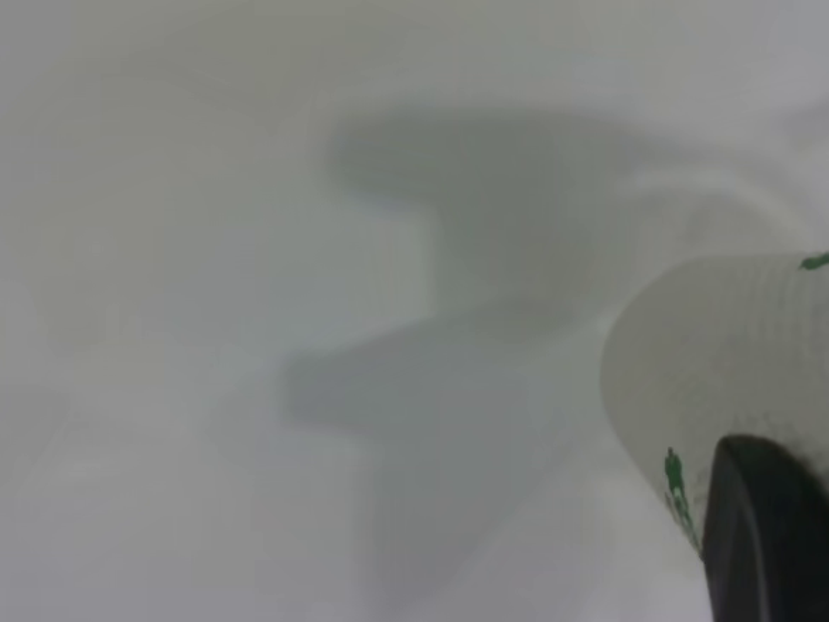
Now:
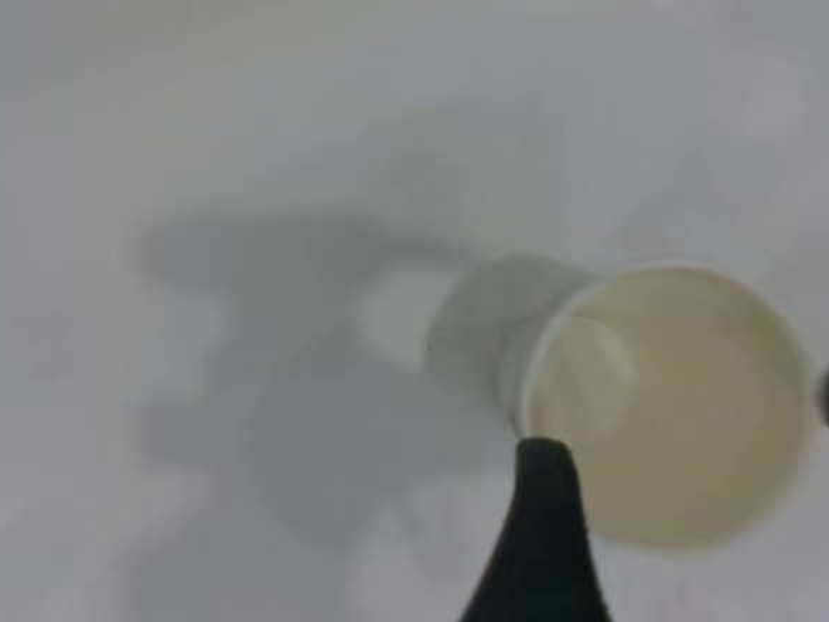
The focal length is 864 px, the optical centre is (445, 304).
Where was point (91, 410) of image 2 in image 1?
[121, 388]
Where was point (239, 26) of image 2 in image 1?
out of view
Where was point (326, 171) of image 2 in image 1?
[368, 78]
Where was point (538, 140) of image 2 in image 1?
[647, 7]
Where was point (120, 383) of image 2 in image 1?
[150, 356]
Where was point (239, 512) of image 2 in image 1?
[299, 500]
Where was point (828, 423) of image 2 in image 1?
out of view
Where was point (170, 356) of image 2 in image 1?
[203, 322]
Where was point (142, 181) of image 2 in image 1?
[149, 111]
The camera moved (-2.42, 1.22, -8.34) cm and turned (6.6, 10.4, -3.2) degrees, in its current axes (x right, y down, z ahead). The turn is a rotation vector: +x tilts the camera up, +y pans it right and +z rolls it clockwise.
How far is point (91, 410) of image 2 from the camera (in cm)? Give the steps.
Match in image 1: (121, 388)
Lens distortion: small
With the camera's turn undone = (121, 388) rotated by (-6.6, -10.4, 3.2) degrees = (-89, 478)
Shift in x = -89 − 91 = -180 px
Pixels from centre = -89 − 445 = -534 px
Depth = (focal length × move right − pixels from centre × move ahead) ÷ shift = (864 × (-2.42) − (-534) × (-8.34)) ÷ (-180) = (-2090.88 − 4453.56) ÷ (-180) = -6544.44 ÷ (-180) = 36.4 cm
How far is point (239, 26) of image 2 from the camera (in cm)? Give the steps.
Match in image 1: out of view, so can't triangulate
Estimated depth ≈ 37.3 cm
